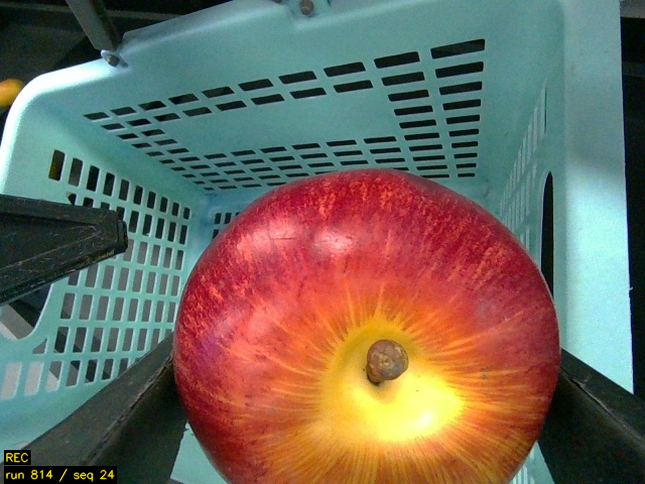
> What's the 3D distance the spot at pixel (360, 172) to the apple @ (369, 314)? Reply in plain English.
2.6 centimeters
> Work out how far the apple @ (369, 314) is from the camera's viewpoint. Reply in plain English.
The camera is 6.6 centimeters from the apple @ (369, 314).
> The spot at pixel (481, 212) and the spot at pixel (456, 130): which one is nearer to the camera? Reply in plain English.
The nearer one is the spot at pixel (481, 212).
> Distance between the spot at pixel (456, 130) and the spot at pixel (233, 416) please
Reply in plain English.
Around 25.6 centimeters, point to point.
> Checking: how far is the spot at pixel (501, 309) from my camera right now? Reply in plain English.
About 6.6 centimeters.
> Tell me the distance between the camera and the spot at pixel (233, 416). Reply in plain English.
Somewhere near 6.6 centimeters.
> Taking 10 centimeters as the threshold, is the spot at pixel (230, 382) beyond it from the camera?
No
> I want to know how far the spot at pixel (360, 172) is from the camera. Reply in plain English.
7.5 centimeters.
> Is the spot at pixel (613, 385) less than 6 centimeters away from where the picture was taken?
No
